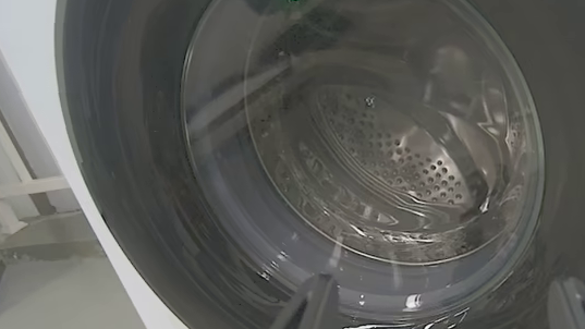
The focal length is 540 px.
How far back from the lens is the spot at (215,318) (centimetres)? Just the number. 51.8
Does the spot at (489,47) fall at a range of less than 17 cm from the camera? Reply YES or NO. NO.
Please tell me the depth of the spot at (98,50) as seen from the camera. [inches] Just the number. 18.2
